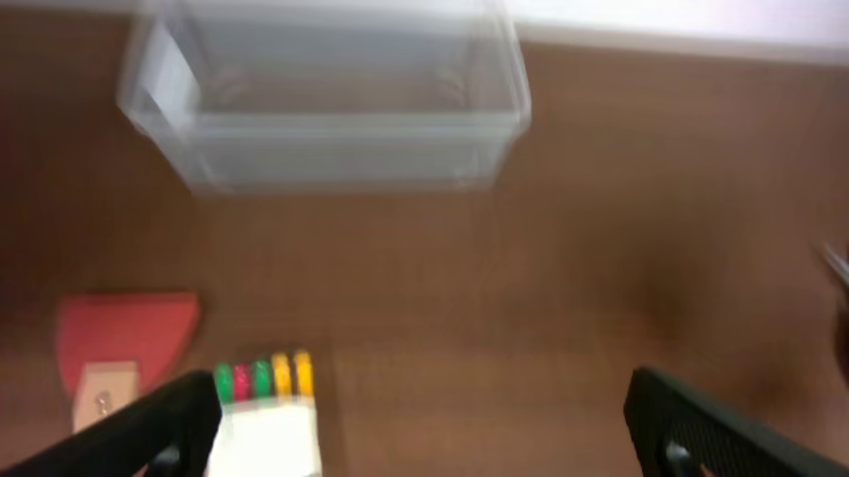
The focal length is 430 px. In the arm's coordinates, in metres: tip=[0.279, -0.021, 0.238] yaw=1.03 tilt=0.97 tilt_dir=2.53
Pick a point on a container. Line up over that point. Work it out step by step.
Container: pixel (320, 94)
Spot straight below the gripper: (387, 452)
Gap right in the image ≈ -0.088 m
Gap up in the image ≈ 0.345 m
Image right, in the arm's axes = (cos(yaw), sin(yaw)) = (cos(1.03), sin(1.03)) = (0.515, 0.857)
Image up, in the arm's axes = (-sin(yaw), cos(yaw)) = (-0.857, 0.515)
Move = gap right × image right + gap up × image up = -0.088 × (0.515, 0.857) + 0.345 × (-0.857, 0.515) = (-0.341, 0.102) m
Goal = tip + move = (0.279, -0.021) + (-0.341, 0.102) = (-0.062, 0.081) m
Distance to move = √((-0.341)² + 0.102²) = 0.356 m
Lined up to begin with (within 0.02 m)? 0.356 ≥ 0.02, so no
